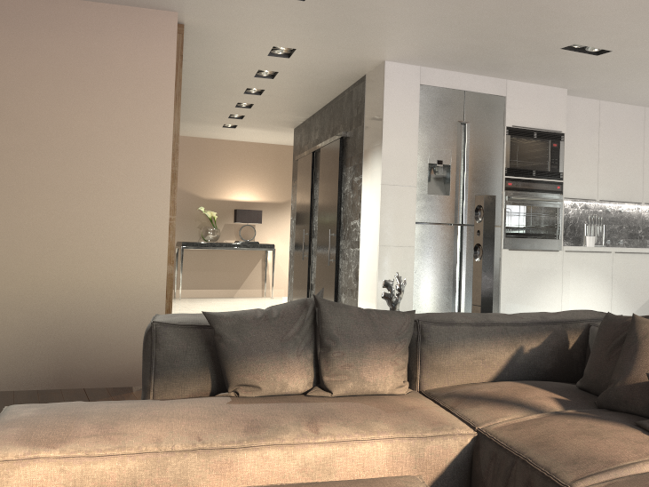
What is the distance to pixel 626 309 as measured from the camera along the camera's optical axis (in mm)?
7414

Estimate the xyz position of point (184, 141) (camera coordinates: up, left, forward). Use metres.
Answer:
(1.58, 2.13, 12.61)

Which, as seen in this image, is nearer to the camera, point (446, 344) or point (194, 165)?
point (446, 344)

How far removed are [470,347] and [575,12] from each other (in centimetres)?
255

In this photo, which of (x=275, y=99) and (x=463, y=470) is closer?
(x=463, y=470)

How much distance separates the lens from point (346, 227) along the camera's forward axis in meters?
7.64

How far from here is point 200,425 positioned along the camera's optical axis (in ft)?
8.60

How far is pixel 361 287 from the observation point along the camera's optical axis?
6985 millimetres

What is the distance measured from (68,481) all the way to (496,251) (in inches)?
199

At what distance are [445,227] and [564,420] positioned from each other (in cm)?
424

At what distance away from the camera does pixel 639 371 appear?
8.61 feet

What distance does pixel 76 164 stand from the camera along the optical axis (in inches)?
211

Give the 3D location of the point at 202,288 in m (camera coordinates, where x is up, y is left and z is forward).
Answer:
(-0.69, 1.86, 12.76)

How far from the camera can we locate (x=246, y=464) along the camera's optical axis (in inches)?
98.2

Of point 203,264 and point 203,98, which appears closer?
point 203,98

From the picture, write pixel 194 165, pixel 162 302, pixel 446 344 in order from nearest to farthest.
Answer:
pixel 446 344 < pixel 162 302 < pixel 194 165

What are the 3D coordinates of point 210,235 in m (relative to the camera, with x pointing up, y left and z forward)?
(0.12, 1.70, 12.42)

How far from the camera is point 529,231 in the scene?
23.0 feet

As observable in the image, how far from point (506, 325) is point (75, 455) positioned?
1840 millimetres

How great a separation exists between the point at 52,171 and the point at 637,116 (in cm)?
557

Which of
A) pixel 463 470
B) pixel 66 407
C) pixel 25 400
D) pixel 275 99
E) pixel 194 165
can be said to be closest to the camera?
pixel 463 470

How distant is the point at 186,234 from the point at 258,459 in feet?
34.0

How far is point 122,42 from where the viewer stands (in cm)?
540
